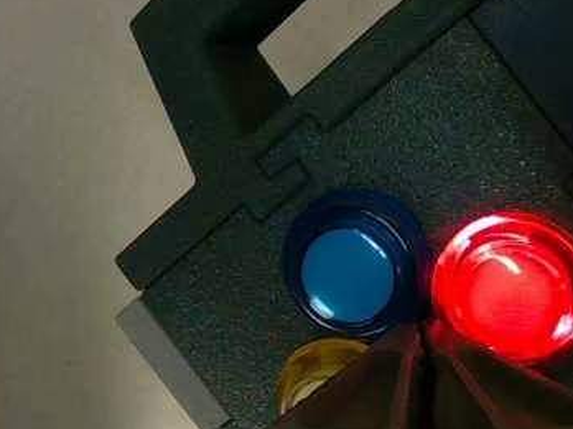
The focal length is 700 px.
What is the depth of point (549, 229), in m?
0.136
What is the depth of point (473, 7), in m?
0.134
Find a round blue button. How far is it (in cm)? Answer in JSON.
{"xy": [344, 270], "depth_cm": 14.2}
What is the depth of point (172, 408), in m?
0.275
